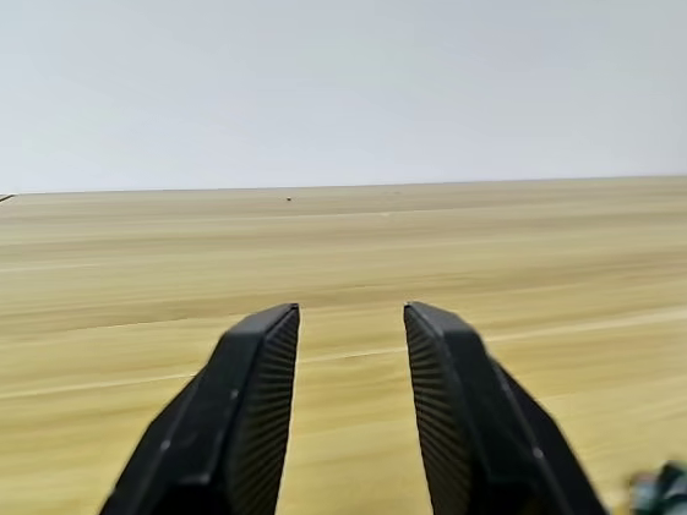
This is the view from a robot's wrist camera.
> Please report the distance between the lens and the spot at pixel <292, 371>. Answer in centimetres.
8.8 centimeters.
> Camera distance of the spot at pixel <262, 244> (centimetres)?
37.9 centimeters.
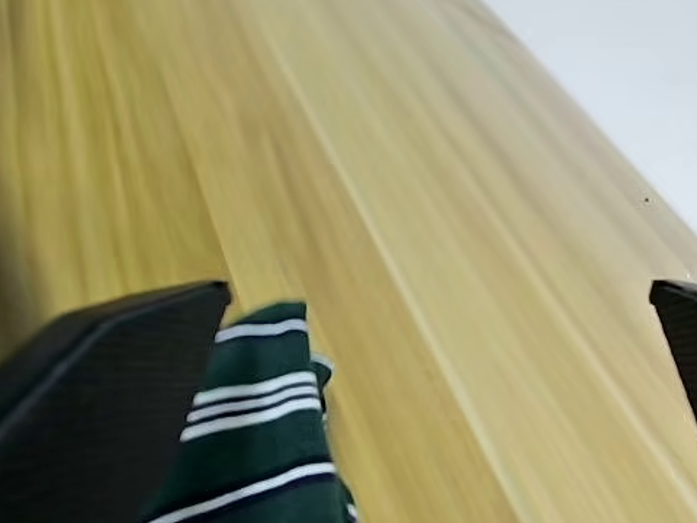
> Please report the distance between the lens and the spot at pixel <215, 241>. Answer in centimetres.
21.3 centimeters.
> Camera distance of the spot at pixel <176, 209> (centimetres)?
21.5 centimeters.
